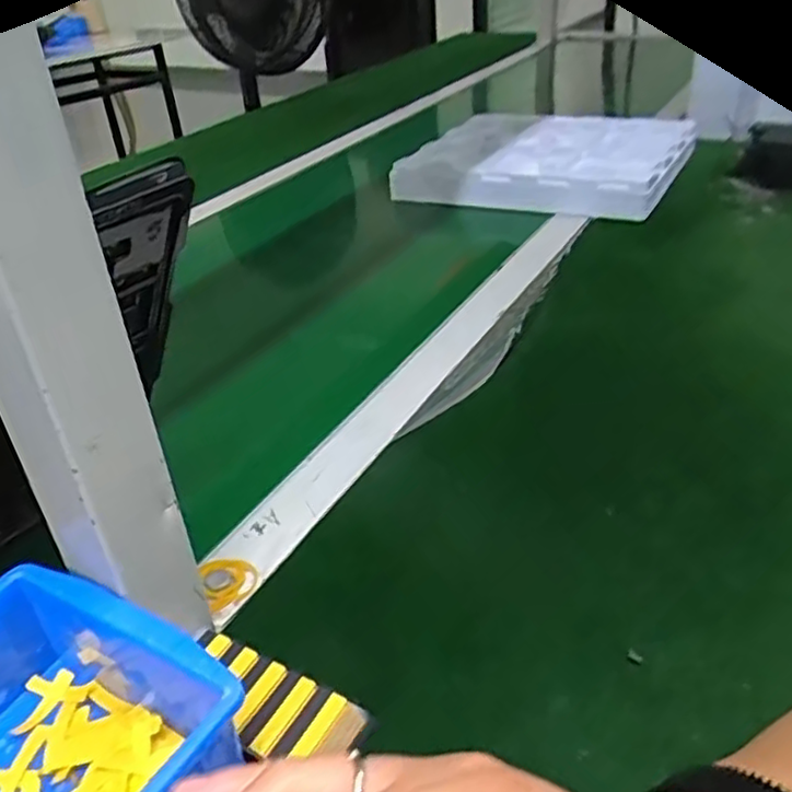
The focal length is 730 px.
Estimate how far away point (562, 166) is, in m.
0.859
